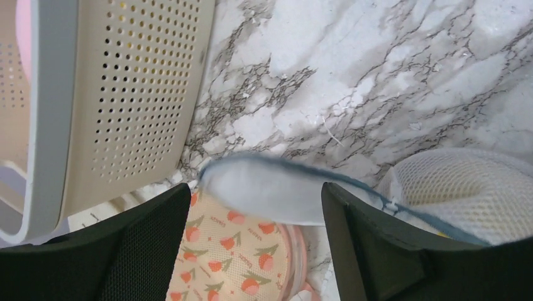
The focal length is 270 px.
Please say distance from gripper finger tip until the basket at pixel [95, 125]. I need it in centimeters. Digits only. 18.5
